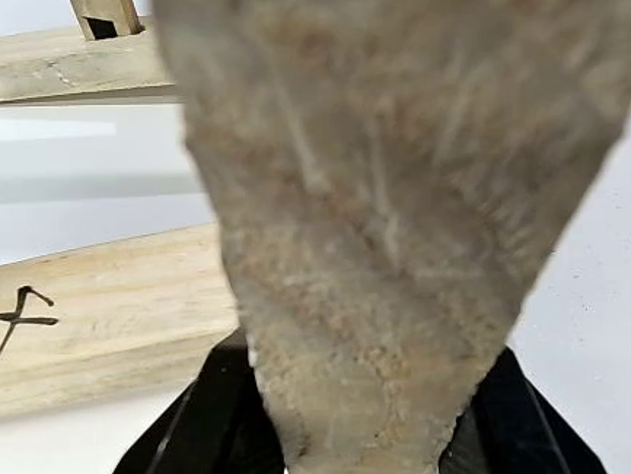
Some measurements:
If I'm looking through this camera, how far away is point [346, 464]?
Approx. 0.070 m
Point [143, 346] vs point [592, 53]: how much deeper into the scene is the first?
Approx. 0.084 m
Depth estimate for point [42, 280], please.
Approx. 0.137 m
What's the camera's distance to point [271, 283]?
Approx. 0.052 m
